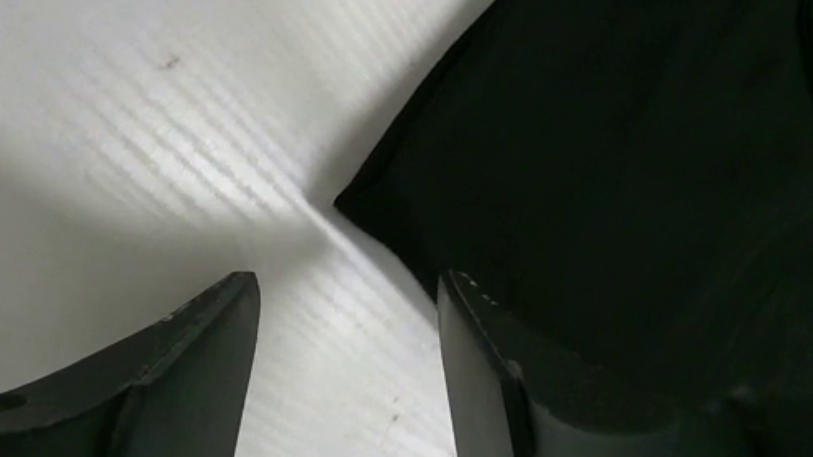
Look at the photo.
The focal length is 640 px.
<question>How far off are the gripper fingertips from the black garment located at [646, 149]? No need to be exact.</question>
<answer>About 0.15 metres</answer>
